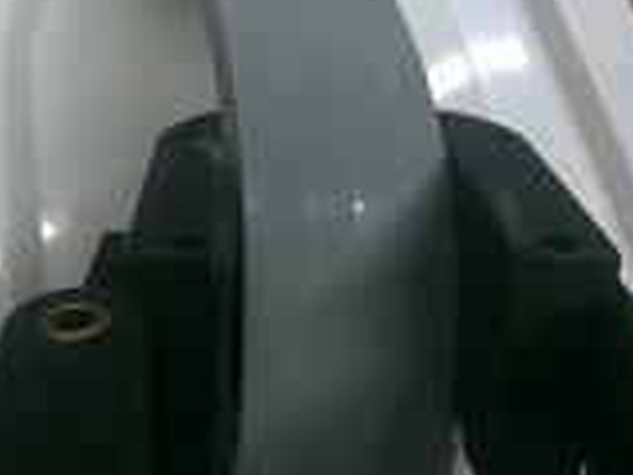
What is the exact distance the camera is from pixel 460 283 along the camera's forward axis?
0.089 meters

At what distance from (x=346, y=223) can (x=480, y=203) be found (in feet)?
0.043

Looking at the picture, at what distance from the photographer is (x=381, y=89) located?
94 mm

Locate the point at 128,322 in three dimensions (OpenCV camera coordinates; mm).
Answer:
(-16, 7, 71)

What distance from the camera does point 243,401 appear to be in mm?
80

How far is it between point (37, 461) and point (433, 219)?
1.87 inches

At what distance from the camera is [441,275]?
0.291 ft

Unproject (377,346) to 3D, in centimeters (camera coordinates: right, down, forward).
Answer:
(0.6, 1.0, 8.5)

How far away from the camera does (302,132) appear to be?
87mm

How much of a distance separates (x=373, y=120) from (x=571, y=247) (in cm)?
2.4

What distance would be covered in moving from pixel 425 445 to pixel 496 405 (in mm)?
10

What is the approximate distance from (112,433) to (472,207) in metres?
0.043

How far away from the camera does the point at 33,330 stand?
7.0 centimetres

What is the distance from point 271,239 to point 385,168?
15 millimetres

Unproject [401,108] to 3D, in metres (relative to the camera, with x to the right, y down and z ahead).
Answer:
(0.009, -0.014, 0.093)

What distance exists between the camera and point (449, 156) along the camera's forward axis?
0.307 ft

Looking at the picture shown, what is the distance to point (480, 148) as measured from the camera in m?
0.095

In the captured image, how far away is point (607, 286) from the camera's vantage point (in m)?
0.079
